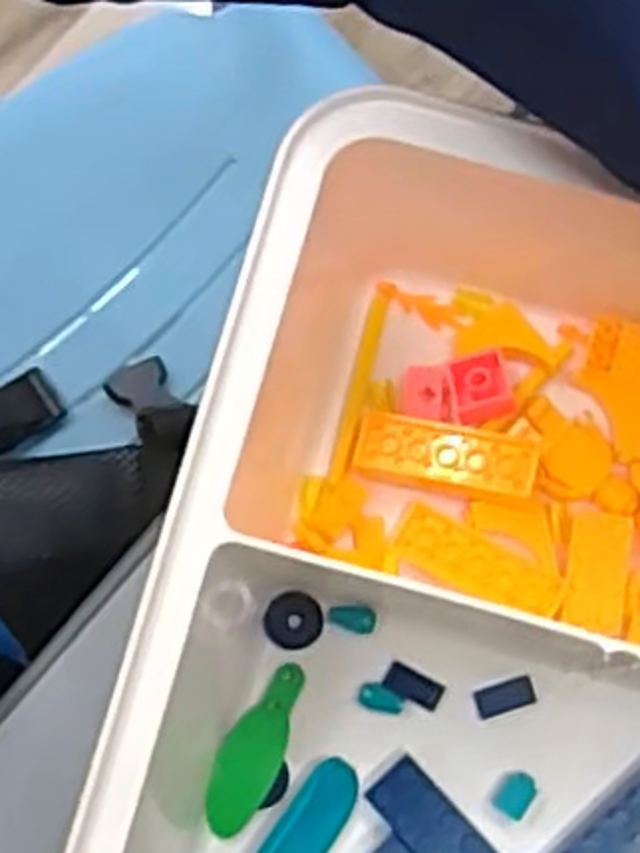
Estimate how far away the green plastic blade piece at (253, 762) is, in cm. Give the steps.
Edge pixels: (285, 663), (225, 839)
Real size: about 4.8 cm
Size in pixels = sqrt((285 - 225)^2 + (839 - 663)^2) = 186 px
Focal length: about 1220 px
Depth = focal length * real size / size in pixels = 1220 * 4.8 / 186 = 31.5 cm
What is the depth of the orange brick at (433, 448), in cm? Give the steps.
Edge pixels: (355, 441), (537, 475)
Real size: about 4.9 cm
Size in pixels = sqrt((537 - 355)^2 + (475 - 441)^2) = 185 px
Depth = focal length * real size / size in pixels = 1220 * 4.9 / 185 = 32.3 cm
